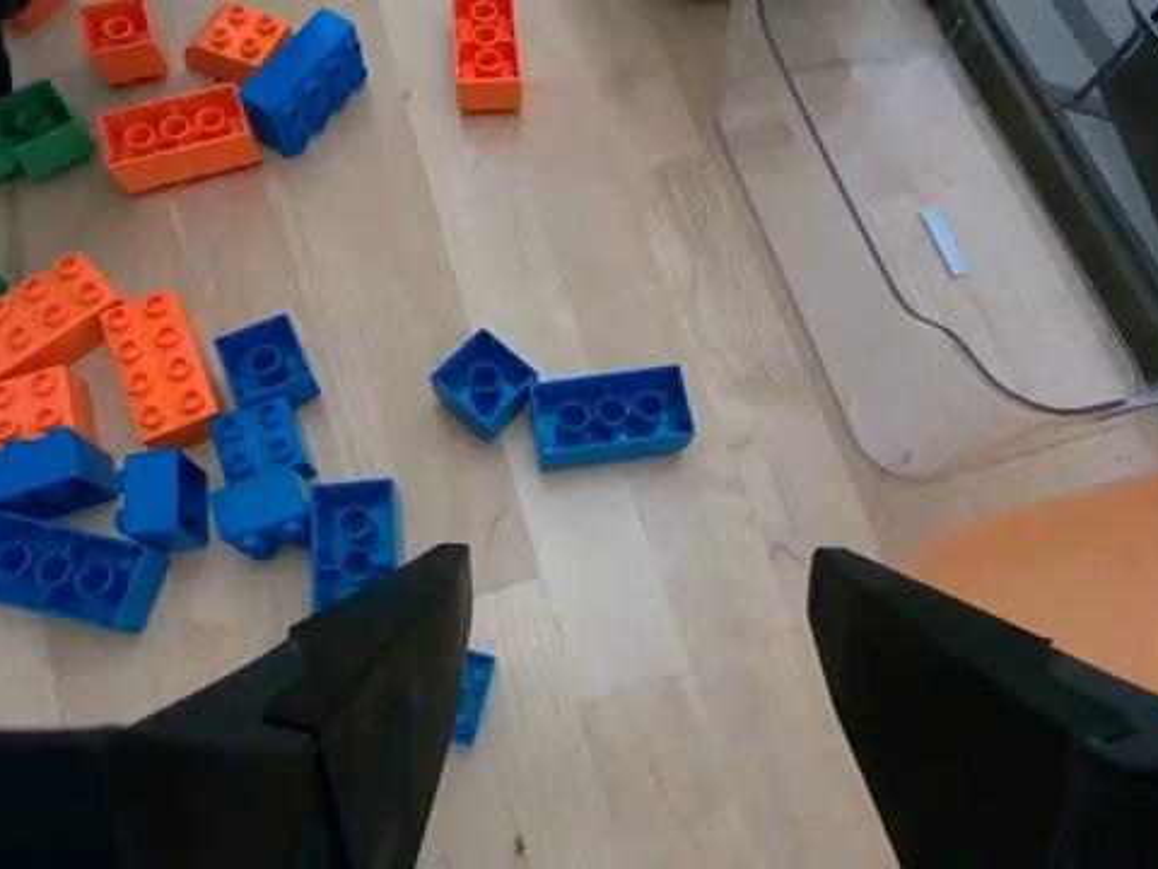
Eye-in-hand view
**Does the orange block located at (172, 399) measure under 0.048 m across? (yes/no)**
yes

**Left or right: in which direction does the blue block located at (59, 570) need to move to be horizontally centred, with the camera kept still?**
right

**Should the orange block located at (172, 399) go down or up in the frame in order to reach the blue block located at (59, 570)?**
down

